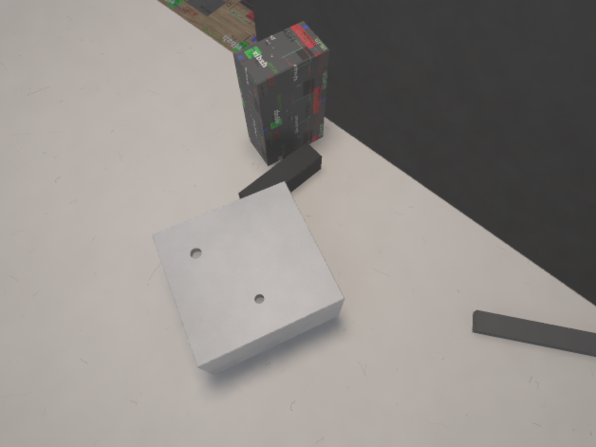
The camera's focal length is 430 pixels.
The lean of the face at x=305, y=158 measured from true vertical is 90°.
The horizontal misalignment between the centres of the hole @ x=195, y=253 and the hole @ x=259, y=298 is 5cm.
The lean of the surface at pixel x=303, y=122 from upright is 0°.
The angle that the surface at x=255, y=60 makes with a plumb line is 90°.
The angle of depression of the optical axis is 66°.
